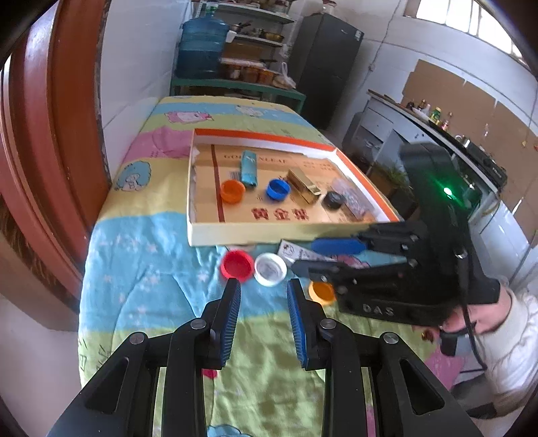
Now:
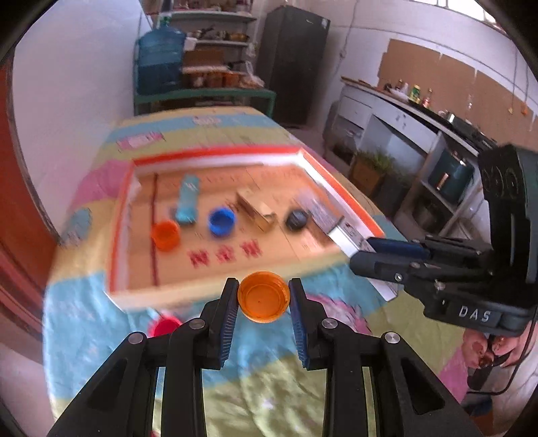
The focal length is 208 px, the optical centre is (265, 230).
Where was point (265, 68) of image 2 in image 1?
[295, 71]
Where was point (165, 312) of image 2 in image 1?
[234, 249]
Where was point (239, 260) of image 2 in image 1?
[292, 220]
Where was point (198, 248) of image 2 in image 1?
[258, 206]
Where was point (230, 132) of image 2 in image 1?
[271, 124]
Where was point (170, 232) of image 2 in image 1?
[236, 189]
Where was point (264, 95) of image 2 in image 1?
[294, 97]
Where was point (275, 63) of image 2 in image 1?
[306, 67]
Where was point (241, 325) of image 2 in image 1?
[295, 267]
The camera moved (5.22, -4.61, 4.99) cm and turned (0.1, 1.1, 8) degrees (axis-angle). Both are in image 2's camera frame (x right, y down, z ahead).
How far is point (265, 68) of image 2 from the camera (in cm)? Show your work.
In image 1: (295, 71)
Lens distortion: too large to triangulate
Depth ≈ 166.7 cm
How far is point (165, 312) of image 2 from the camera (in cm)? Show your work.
In image 1: (234, 249)
Lens distortion: too large to triangulate
Depth ≈ 15.3 cm
